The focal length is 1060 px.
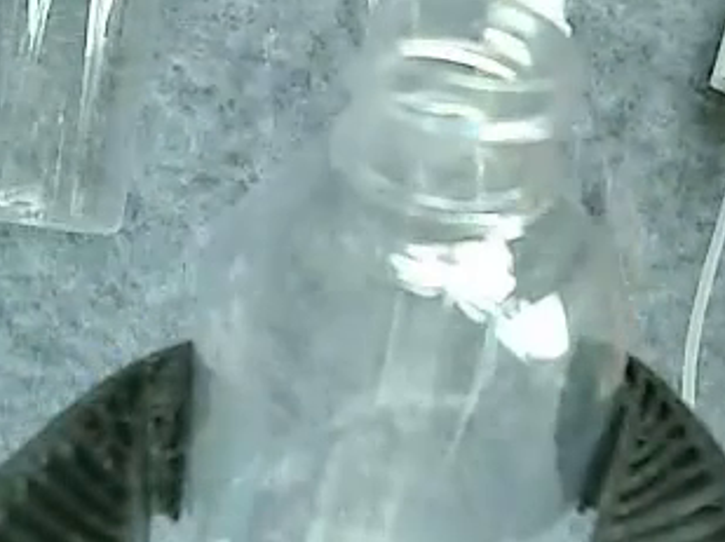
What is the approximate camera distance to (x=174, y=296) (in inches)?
10.70

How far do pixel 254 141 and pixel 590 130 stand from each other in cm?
8.7

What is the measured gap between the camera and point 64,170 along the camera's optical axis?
0.269 m

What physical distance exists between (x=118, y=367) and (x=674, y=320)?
0.471 ft

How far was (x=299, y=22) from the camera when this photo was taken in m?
0.269

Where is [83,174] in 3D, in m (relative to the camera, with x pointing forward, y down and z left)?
(0.269, -0.025, 0.071)

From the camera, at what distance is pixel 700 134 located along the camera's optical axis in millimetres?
274

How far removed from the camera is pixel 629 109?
273 mm

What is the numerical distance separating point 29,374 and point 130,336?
0.027 m

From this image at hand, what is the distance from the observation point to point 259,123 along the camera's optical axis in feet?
0.886

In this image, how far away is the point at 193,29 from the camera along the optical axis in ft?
0.880

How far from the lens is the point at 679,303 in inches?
10.88

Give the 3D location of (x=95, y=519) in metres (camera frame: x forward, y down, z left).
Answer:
(0.098, 0.022, 0.024)
